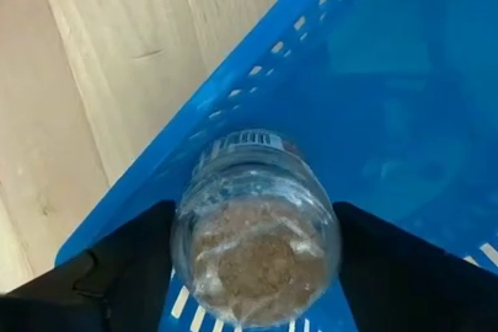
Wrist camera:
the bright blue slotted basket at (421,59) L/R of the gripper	right
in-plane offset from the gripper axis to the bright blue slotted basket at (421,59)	right 5 cm; up 4 cm
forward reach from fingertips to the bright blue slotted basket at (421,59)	3 cm
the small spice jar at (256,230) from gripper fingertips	3 cm
